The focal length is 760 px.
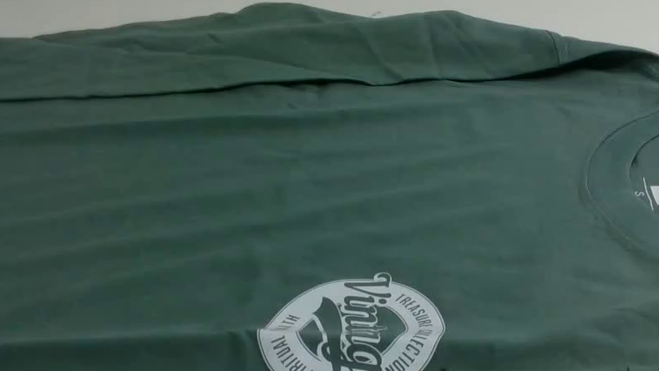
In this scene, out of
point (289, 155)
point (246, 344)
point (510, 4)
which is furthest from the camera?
point (510, 4)

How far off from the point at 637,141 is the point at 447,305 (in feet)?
0.63

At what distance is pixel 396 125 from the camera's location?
479 mm

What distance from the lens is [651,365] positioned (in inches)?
12.16

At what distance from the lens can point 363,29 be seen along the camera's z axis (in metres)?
0.58

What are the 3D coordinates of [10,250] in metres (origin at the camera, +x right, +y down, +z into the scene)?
(-0.155, 0.032, 0.390)

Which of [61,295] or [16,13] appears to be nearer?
[61,295]

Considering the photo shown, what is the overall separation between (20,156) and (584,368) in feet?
1.14

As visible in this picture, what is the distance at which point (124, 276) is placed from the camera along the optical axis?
0.36 metres

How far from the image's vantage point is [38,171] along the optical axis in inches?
18.02

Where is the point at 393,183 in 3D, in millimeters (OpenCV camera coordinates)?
(36, -1, 420)

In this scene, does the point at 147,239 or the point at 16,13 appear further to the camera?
the point at 16,13

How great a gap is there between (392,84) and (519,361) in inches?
10.45

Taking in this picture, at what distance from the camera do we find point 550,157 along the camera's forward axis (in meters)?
0.43

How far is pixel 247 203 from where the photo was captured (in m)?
0.41

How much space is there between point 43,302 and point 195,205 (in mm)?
92

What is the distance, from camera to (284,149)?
0.46 m
